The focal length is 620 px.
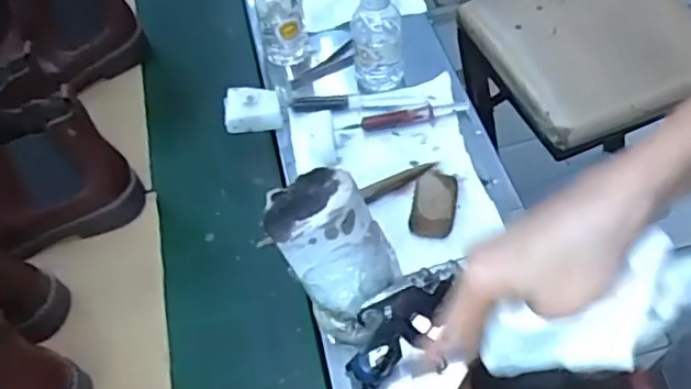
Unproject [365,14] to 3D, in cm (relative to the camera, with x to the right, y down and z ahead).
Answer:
(2.3, -20.1, 68.6)

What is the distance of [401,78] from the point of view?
2.448 ft

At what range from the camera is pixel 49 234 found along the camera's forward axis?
691 millimetres

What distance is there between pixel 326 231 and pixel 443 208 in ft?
0.58

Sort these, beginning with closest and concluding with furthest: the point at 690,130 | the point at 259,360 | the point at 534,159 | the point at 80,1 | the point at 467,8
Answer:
1. the point at 690,130
2. the point at 259,360
3. the point at 80,1
4. the point at 467,8
5. the point at 534,159

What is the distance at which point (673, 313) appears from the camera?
0.34 metres

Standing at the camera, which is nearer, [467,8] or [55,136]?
[55,136]

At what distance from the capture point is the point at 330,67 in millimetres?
781

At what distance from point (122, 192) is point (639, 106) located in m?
0.63

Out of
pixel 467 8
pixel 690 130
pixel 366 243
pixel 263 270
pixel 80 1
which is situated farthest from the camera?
pixel 467 8

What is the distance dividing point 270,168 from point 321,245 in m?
0.25

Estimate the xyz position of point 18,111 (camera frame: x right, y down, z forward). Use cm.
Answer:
(-32.1, -8.2, 62.3)

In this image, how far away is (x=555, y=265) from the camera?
0.32 meters

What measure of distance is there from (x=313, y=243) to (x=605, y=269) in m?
0.23

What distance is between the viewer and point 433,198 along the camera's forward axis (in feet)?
2.03

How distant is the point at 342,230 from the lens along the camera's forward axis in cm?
48.7

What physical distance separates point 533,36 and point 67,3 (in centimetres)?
61.6

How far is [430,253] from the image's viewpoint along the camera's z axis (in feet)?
2.01

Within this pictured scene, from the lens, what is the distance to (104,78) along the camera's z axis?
2.785ft

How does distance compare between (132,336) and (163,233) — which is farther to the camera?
(163,233)

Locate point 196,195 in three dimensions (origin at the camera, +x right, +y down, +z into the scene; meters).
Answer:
(-0.171, 0.000, 0.722)

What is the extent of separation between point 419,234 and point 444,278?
0.14 meters

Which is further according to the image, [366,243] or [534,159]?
[534,159]
